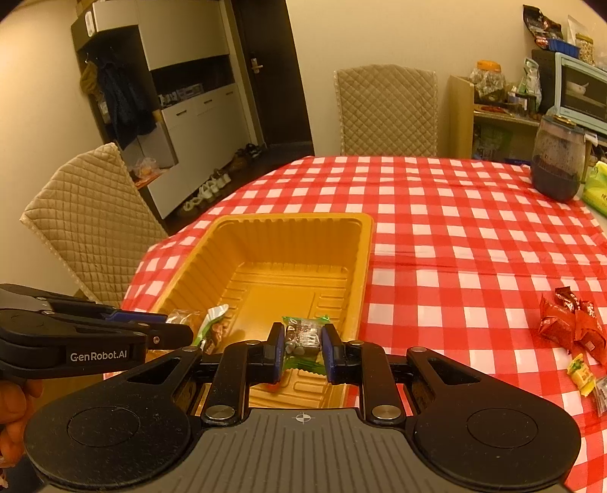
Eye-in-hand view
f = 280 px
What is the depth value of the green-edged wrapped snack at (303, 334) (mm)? 135 mm
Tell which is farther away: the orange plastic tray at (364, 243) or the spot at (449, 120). the spot at (449, 120)
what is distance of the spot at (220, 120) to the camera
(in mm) 2551 mm
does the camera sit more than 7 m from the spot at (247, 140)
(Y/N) N
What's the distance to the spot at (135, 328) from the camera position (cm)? 14.2 cm
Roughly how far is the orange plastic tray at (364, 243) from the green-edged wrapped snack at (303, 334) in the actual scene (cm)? 18.1 cm
